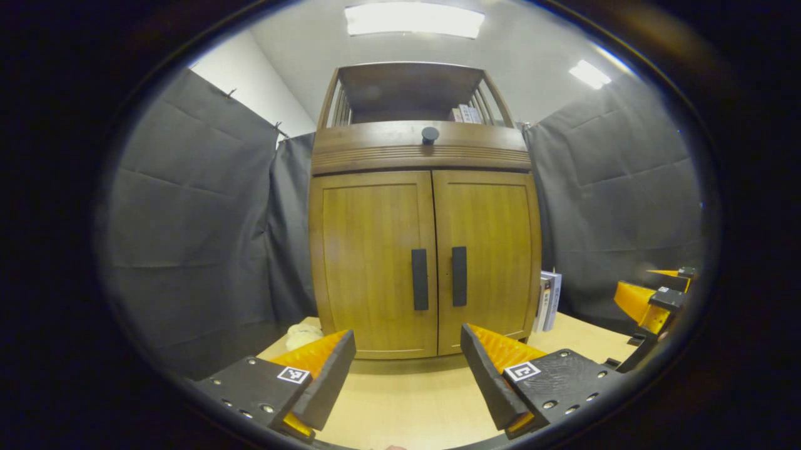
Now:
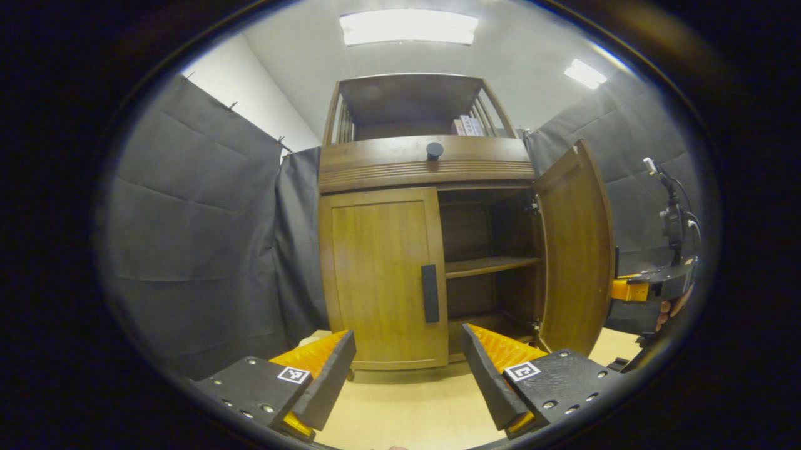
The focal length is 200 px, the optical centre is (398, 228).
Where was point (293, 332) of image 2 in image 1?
[283, 319]
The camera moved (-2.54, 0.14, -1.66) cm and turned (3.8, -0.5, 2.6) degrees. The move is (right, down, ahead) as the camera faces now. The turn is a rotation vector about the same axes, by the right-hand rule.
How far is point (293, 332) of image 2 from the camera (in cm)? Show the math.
Match in image 1: (283, 319)
Lens distortion: too large to triangulate
Estimated depth ≈ 84.9 cm
